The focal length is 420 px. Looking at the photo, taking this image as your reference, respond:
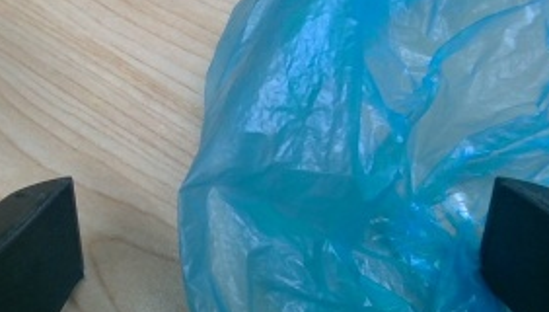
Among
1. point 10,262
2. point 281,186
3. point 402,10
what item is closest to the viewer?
point 10,262

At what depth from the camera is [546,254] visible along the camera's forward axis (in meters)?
0.072

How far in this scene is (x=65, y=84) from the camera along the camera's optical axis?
11.8 centimetres

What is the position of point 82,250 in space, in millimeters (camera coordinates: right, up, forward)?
(-46, -23, 98)

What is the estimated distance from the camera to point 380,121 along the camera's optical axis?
0.094 metres

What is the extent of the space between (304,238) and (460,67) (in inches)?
2.36

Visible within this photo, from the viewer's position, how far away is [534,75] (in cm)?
10.8

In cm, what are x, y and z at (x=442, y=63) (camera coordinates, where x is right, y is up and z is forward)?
(4.0, 2.2, 10.5)

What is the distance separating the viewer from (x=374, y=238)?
8.6cm

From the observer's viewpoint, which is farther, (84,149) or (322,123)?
(84,149)

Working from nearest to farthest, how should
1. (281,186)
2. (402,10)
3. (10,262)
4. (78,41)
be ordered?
1. (10,262)
2. (281,186)
3. (402,10)
4. (78,41)

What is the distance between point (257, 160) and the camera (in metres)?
0.083

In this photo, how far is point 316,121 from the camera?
88mm

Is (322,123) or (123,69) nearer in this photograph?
(322,123)

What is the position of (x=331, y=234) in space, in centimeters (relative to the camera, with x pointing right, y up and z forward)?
(1.1, -1.5, 8.3)

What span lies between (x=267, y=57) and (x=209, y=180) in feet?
0.091

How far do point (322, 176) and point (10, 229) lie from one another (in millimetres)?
56

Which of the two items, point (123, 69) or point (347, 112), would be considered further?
point (123, 69)

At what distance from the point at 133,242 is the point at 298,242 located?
0.144ft

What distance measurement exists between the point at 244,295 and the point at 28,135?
0.077m

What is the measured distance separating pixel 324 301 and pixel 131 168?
0.061 m

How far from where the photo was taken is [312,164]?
0.085 meters

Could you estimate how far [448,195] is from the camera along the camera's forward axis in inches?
3.63
